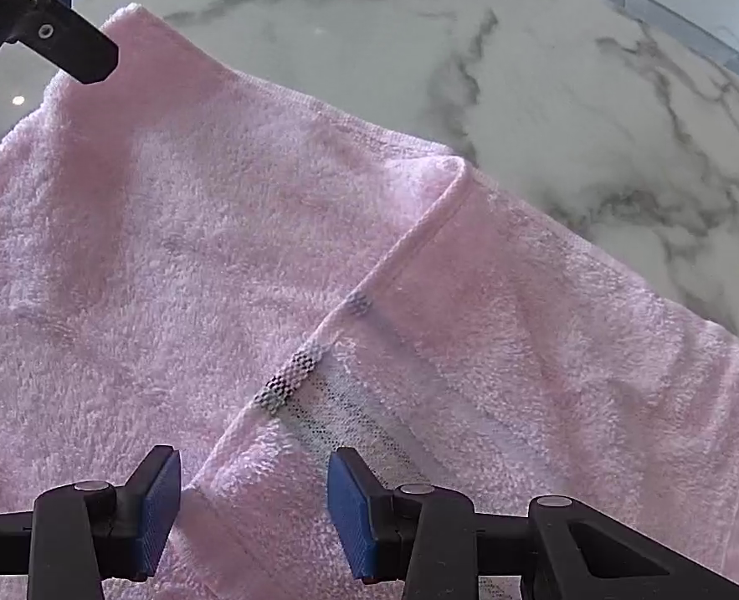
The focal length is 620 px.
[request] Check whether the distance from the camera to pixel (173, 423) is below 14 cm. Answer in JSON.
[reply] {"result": false}
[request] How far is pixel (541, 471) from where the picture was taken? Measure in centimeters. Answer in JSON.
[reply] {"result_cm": 19.9}
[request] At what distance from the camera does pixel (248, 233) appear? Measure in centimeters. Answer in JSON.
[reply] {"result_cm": 21.9}
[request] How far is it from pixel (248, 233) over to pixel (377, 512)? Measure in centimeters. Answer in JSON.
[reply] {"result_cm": 14.2}
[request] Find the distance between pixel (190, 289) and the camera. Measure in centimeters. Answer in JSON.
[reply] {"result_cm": 20.5}
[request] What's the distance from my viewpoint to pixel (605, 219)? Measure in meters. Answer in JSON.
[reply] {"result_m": 0.261}
